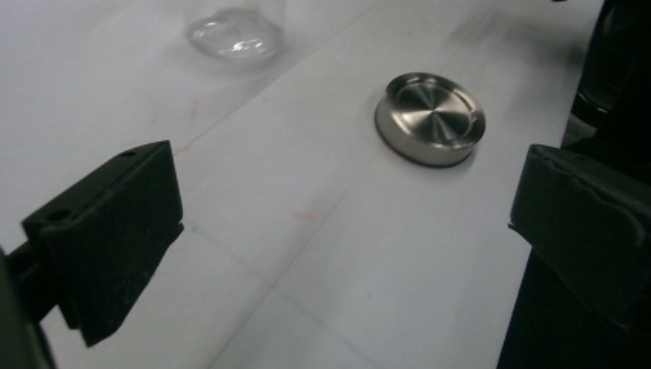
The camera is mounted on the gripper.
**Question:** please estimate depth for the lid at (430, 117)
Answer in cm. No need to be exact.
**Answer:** 22 centimeters.

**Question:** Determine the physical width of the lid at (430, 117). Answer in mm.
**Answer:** 67 millimeters.

